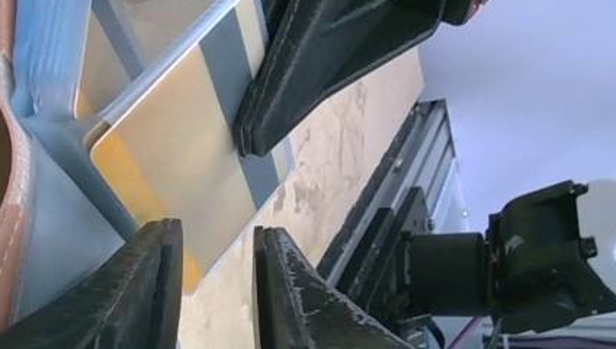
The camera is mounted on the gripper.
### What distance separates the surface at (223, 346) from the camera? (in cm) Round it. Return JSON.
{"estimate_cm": 28}

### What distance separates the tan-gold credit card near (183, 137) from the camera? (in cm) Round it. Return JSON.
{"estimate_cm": 15}

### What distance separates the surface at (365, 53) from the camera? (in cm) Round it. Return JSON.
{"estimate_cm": 19}

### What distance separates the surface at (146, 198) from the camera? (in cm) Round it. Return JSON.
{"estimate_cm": 15}

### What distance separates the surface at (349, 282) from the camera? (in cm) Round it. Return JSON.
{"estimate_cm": 42}

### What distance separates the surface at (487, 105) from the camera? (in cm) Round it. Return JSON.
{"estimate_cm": 74}

